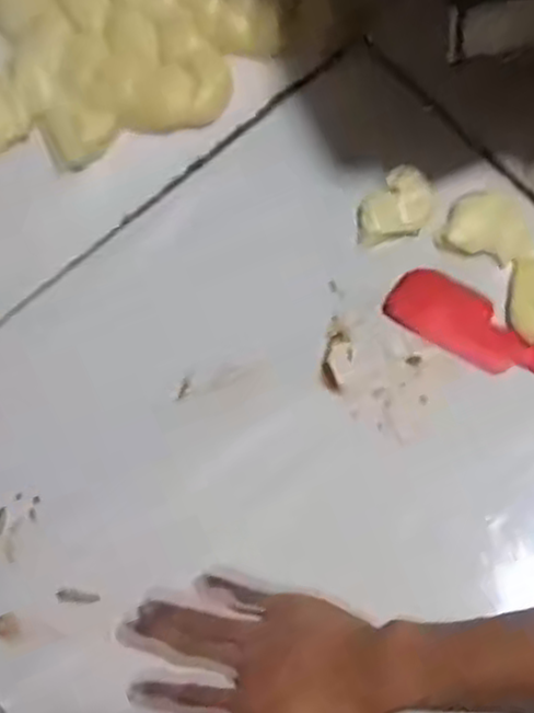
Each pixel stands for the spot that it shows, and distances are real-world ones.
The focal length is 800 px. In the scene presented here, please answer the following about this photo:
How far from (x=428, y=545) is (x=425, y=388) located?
0.348 feet

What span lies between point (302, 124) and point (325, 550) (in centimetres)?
31.1

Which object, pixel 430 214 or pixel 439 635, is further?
pixel 430 214

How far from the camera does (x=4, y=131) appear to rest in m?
0.645

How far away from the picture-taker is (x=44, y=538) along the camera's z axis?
0.535 metres

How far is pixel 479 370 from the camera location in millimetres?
532

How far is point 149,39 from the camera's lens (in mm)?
645

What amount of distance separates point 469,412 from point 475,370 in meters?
0.030

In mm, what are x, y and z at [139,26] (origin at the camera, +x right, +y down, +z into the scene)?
(-86, -229, 648)

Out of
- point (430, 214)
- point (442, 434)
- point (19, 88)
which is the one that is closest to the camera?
point (442, 434)

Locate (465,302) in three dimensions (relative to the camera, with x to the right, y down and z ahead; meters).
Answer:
(0.138, -0.034, 0.554)

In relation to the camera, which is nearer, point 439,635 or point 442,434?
point 439,635

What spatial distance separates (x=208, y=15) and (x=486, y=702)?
1.690ft

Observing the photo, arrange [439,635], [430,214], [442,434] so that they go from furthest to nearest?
[430,214], [442,434], [439,635]

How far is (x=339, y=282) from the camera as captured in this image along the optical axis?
1.893 feet

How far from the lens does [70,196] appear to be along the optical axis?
63.1 centimetres

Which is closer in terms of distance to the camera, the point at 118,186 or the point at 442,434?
the point at 442,434

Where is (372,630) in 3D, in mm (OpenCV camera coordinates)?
(64, 165, 461)

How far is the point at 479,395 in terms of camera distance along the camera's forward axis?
0.525 m

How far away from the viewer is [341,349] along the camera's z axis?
55.5 centimetres

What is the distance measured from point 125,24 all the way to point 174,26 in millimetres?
36

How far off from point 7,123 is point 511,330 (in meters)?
0.392

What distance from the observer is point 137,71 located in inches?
25.29
